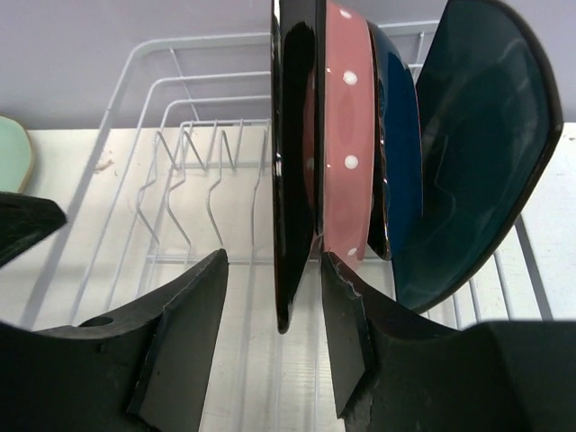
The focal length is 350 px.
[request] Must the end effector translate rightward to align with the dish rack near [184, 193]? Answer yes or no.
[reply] No
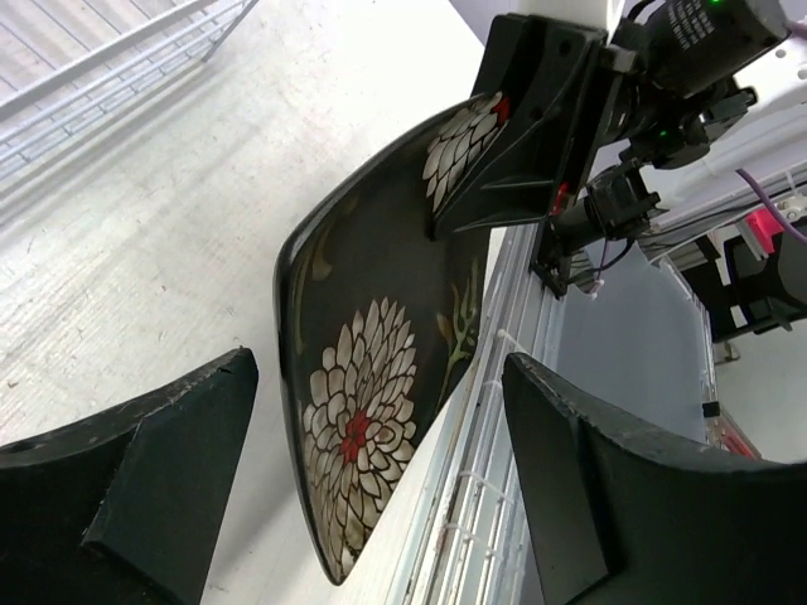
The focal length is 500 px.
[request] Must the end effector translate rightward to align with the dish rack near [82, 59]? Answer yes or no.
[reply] No
